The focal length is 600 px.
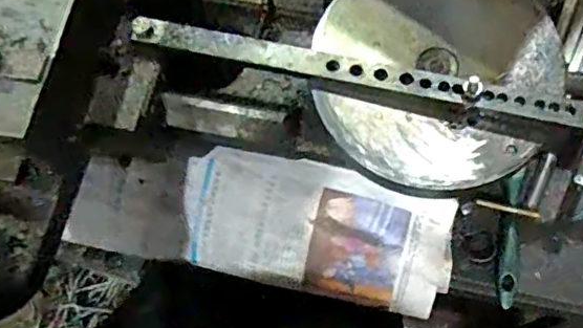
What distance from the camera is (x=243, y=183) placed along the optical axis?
550mm

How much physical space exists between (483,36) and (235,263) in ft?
0.953

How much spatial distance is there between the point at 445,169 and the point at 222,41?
19.0 centimetres

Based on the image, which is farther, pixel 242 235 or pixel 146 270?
pixel 146 270

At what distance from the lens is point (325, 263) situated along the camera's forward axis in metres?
0.529

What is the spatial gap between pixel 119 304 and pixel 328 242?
23.6cm

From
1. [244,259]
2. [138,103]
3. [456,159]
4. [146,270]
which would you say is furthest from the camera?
[146,270]

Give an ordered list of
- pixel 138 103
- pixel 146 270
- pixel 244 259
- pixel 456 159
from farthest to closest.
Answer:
pixel 146 270
pixel 244 259
pixel 138 103
pixel 456 159

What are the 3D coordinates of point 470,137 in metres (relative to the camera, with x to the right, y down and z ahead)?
(0.130, -0.019, 0.425)

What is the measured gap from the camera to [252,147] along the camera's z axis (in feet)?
1.586

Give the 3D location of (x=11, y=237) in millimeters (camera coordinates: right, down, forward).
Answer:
(-191, 53, 444)

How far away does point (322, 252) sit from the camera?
1.736ft

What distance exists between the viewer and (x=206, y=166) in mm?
560

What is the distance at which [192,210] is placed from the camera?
57.0 cm

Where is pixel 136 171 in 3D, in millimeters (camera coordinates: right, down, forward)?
(-136, 9, 569)

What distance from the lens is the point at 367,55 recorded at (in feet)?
1.461

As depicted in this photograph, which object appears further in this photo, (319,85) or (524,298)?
(524,298)

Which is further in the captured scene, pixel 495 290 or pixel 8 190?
pixel 495 290

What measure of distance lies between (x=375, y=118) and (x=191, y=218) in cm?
22.0

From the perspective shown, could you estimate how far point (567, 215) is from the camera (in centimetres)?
53.2

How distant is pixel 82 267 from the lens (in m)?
0.616

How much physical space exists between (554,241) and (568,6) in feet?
0.741

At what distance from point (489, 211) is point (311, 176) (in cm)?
16.2
